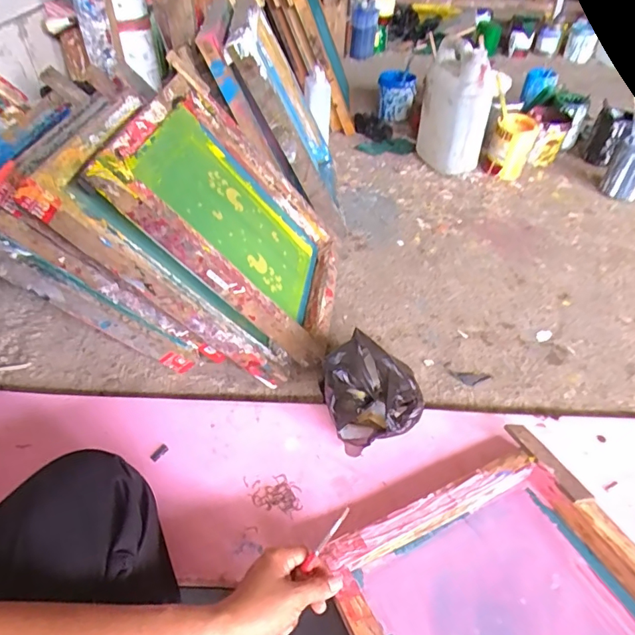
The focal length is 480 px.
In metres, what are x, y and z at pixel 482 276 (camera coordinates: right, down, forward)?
(0.348, -0.086, 1.015)

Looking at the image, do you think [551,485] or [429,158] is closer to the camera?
[551,485]

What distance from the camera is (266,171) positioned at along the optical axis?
36.76 inches

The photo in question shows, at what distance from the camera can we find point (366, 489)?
67.3 cm

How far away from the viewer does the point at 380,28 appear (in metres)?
1.85

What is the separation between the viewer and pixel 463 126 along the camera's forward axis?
1.18 m

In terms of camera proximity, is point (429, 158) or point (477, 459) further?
point (429, 158)

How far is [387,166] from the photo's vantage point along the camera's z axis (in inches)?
52.40

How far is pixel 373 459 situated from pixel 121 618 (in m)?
0.39

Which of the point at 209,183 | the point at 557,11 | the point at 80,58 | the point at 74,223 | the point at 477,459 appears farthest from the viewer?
the point at 557,11

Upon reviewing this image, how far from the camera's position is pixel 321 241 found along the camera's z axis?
1022 mm

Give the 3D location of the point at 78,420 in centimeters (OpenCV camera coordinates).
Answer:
(-35.9, 15.6, 71.6)

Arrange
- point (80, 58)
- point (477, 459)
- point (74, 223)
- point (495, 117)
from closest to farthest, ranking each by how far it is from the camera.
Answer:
point (74, 223) < point (477, 459) < point (80, 58) < point (495, 117)

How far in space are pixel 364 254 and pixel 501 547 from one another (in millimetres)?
652

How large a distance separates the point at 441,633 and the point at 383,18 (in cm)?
199.8

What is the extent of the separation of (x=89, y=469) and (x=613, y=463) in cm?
70.2

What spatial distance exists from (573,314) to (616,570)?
49.7 centimetres

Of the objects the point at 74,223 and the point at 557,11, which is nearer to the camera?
the point at 74,223

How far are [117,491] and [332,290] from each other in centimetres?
55.2

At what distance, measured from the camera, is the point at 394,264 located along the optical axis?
1.04m

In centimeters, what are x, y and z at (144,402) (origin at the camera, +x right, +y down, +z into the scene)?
(-27.4, 13.5, 75.4)

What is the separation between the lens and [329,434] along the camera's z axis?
721 millimetres

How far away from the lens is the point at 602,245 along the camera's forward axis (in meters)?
1.09
